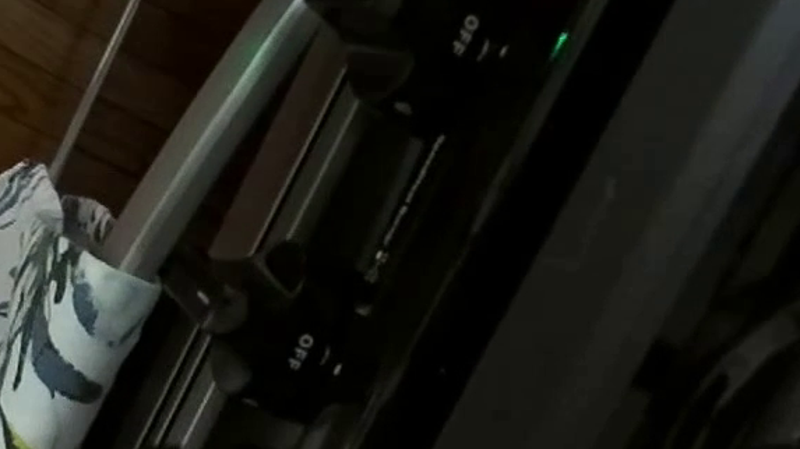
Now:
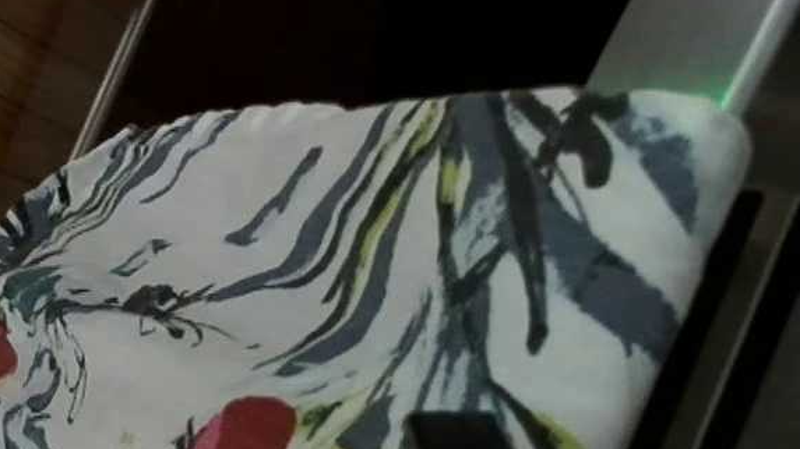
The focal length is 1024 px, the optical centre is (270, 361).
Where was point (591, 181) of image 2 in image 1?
[55, 299]
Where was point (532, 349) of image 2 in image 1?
[14, 387]
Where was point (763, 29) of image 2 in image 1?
[155, 221]
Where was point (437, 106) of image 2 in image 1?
[45, 229]
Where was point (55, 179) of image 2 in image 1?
out of view
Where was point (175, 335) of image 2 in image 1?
out of view
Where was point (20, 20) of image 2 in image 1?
[66, 8]
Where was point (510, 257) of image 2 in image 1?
[24, 334]
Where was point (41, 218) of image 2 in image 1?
out of view
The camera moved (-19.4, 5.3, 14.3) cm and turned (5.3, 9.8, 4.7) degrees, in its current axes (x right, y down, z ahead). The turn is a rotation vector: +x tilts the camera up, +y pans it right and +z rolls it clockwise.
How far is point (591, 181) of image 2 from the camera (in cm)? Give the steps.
Same point in image 1: (55, 299)
Lens distortion: small
With the camera's turn undone = (55, 299) rotated by (-5.3, -9.8, -4.7) degrees = (-137, 419)
Parallax in x = -137 − 591 = -728 px
Pixels from centre = -137 − 270 = -407 px
Depth = (focal length × move right − pixels from centre × move ahead) / parallax = (1024 × (-19.4) − (-407) × 14.3) / (-728) = (-19865.6 − (-5820.1)) / (-728) = -14045.5 / (-728) = 19.3 cm
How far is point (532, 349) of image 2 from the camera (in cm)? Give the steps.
Same point in image 1: (14, 387)
Lens distortion: small
With the camera's turn undone = (14, 387) rotated by (-5.3, -9.8, -4.7) degrees = (-178, 517)
Parallax in x = -178 − 532 = -710 px
Pixels from centre = -178 − 270 = -448 px
Depth = (focal length × move right − pixels from centre × move ahead) / parallax = (1024 × (-19.4) − (-448) × 14.3) / (-710) = (-19865.6 − (-6406.4)) / (-710) = -13459.2 / (-710) = 19.0 cm
